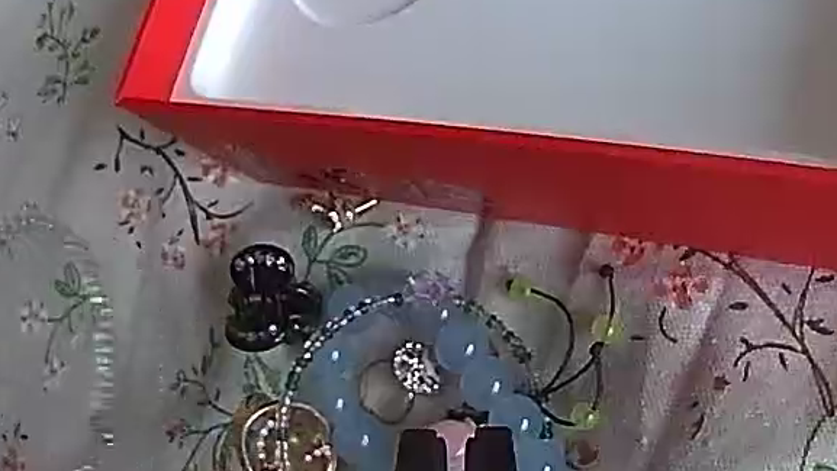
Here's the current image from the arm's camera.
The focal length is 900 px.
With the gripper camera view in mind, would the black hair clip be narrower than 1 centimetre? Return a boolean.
False
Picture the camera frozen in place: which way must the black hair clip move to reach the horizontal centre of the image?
Right.
